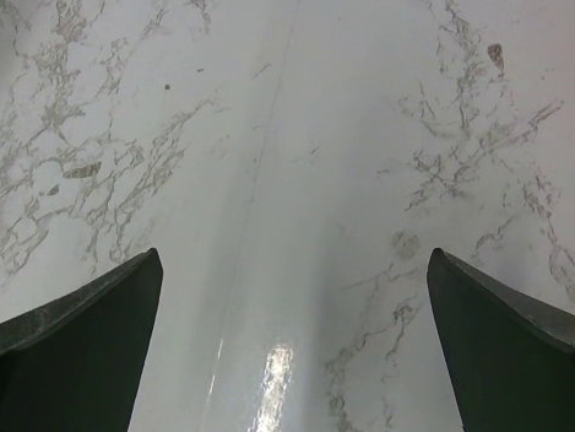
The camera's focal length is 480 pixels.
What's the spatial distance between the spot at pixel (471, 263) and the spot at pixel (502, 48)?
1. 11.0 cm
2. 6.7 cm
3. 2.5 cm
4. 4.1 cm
1
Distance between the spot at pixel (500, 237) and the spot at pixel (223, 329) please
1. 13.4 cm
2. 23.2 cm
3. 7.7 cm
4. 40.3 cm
1
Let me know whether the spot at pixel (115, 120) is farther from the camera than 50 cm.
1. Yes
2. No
2
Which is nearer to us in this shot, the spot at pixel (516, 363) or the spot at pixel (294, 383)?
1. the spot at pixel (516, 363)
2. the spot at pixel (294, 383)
1
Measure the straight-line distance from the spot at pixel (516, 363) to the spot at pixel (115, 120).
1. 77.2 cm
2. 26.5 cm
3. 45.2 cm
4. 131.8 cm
2
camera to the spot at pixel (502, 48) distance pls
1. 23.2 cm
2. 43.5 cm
1
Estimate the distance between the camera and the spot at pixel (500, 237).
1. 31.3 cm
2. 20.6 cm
2
